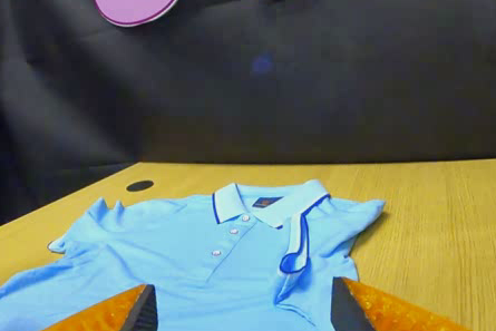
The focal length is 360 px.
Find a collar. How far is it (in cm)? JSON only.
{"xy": [302, 195], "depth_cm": 49.5}
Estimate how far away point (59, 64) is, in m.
0.772
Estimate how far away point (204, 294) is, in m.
0.305
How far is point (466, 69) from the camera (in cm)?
46.8
